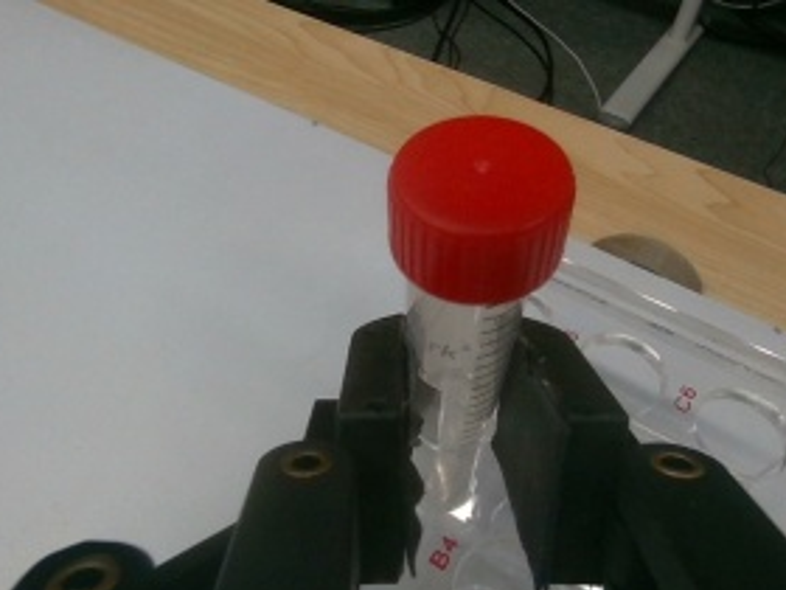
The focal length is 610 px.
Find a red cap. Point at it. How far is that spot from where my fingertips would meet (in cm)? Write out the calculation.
Where the fingertips would meet: pixel (443, 372), depth ≈ 11.2 cm
Red cap: pixel (481, 178), depth ≈ 5.6 cm
Ahead = object depth - fingertip depth = 5.6 - 11.2 = -5.6 cm
Right of the fingertips ≈ -0.1 cm
Down from the fingertips ≈ -2.1 cm
Total distance = sqrt(ahead^2 + right^2 + down^2) = sqrt((-5.6)^2 + (-0.1)^2 + (-2.1)^2) = 6.0 cm
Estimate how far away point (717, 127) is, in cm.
125.0
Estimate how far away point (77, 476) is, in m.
0.180
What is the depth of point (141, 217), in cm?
23.9
